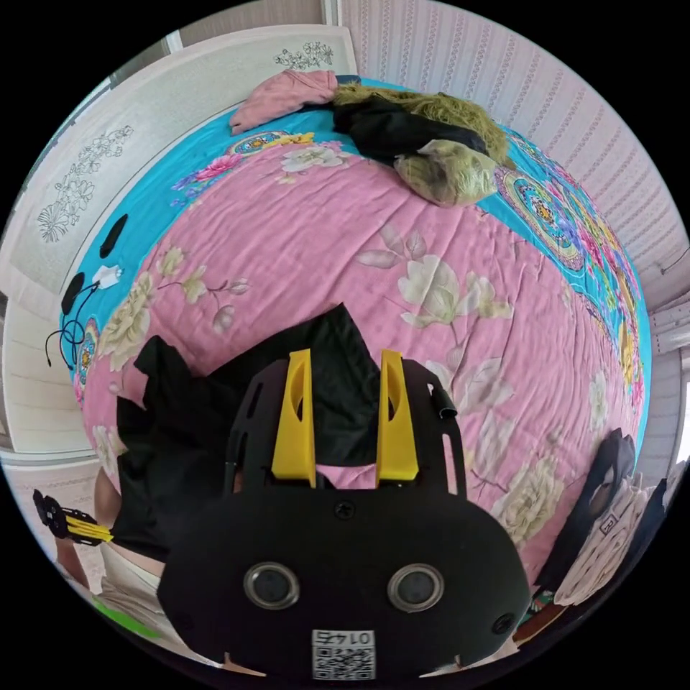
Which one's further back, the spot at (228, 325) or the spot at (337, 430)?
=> spot at (228, 325)
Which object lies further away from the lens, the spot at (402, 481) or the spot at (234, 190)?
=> spot at (234, 190)
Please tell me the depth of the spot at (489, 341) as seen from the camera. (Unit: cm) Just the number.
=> 22.5
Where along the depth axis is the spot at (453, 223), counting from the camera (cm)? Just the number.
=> 26.2
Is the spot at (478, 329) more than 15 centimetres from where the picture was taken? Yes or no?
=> yes
